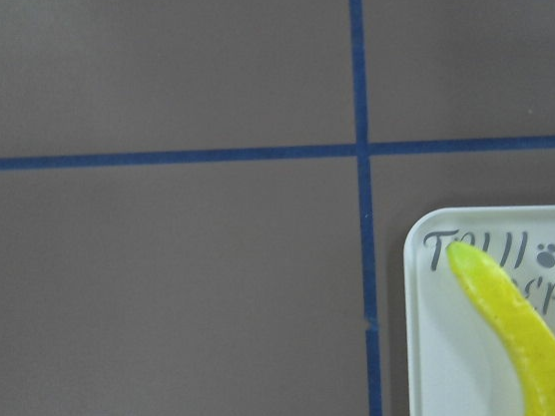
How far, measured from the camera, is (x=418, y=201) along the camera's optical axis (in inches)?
13.98

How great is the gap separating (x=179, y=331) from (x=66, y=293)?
95mm

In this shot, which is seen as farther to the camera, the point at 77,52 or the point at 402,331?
the point at 77,52

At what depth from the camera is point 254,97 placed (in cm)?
36.6

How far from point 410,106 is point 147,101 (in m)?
0.206

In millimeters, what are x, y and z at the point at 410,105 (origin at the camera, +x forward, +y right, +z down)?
(357, 103, -79)

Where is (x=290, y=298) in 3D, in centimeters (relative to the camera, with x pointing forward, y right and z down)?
(36.0, 1.1, 7.1)

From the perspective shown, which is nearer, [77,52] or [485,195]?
[485,195]

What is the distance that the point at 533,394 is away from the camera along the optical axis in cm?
32.0

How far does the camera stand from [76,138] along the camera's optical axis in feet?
1.230

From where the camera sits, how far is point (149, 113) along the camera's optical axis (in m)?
0.371

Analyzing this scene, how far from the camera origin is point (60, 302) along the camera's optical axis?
14.65 inches

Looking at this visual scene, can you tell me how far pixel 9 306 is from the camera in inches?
14.76

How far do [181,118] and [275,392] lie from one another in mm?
227

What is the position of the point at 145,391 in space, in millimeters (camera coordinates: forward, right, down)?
(365, -104, 145)

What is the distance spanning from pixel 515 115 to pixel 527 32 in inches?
2.53

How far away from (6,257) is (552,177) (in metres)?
0.432

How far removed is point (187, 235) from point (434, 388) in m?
0.225

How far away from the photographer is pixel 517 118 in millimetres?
351

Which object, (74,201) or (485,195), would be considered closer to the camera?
(485,195)

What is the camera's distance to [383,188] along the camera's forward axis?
0.357 meters
